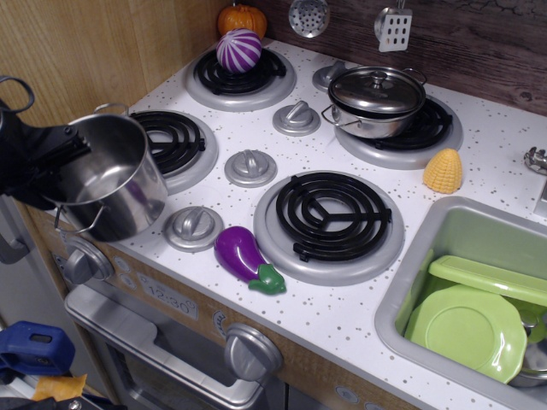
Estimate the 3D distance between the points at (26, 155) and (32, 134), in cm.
2.3
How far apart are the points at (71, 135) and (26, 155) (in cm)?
3.4
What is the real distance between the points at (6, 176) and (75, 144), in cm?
5.4
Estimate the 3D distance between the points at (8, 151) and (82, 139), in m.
0.058
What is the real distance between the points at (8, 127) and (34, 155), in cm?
2.7
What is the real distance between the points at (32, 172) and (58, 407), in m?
0.231
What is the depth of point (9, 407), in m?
0.261
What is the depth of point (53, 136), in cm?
38.9
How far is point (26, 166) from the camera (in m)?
0.383
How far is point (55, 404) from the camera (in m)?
0.219
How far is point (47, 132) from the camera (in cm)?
39.0
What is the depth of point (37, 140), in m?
0.389
